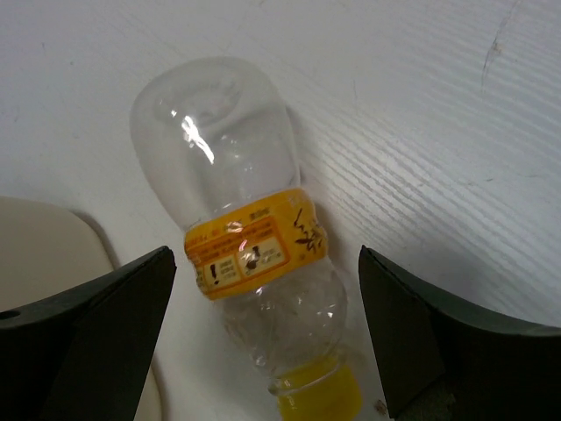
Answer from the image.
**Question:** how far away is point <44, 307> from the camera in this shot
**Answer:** 0.081m

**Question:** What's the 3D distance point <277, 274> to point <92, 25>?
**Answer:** 0.226m

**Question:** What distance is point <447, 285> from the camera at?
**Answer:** 0.142m

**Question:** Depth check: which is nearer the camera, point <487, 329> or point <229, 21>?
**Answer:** point <487, 329>

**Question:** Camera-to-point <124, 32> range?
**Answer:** 0.220m

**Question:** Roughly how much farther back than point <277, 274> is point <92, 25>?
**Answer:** 0.111m

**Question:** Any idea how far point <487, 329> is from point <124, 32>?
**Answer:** 0.252m

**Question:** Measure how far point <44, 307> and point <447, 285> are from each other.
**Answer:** 0.140m

